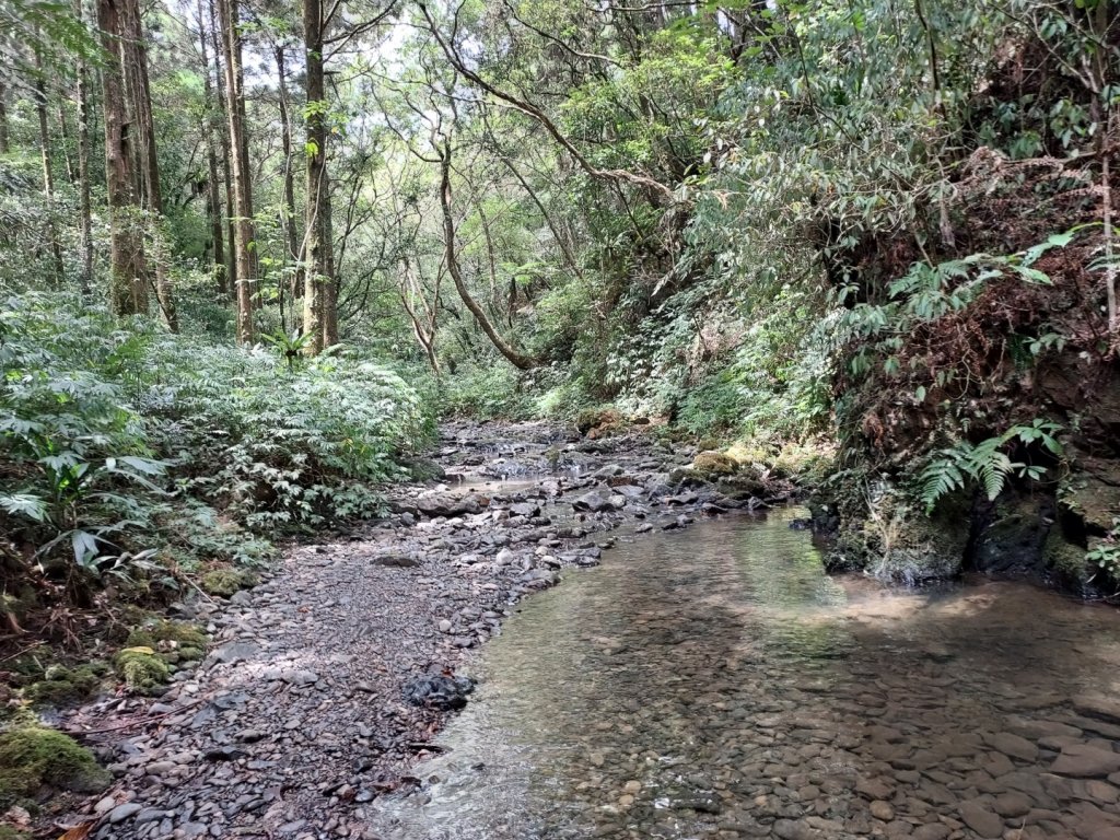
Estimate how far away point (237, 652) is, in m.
4.219
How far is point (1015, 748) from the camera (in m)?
3.178
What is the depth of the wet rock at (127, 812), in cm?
274.2
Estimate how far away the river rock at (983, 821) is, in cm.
272.3
